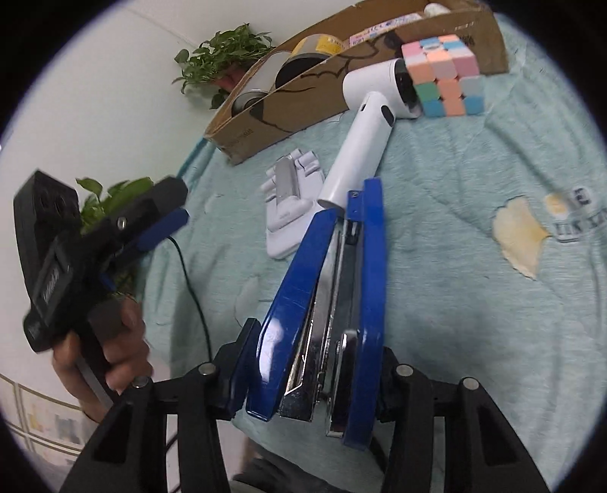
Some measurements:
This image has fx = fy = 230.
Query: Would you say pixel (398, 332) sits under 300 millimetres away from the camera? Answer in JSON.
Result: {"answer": true}
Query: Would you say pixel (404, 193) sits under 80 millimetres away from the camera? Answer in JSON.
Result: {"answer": false}
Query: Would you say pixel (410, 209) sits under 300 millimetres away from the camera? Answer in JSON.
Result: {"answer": true}
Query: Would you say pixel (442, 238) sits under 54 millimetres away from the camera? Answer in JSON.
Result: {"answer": false}
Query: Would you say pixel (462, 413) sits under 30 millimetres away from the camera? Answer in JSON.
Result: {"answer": false}
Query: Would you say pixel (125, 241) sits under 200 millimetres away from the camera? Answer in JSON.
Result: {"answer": true}
